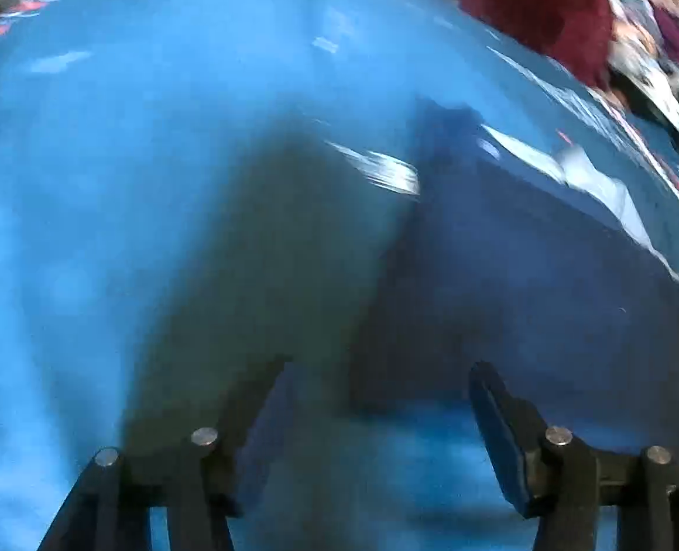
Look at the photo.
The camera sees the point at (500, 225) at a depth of 8.9 in.
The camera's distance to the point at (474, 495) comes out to 4.8 in.
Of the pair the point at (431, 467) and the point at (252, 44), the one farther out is the point at (252, 44).
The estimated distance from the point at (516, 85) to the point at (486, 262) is 18.4 in.
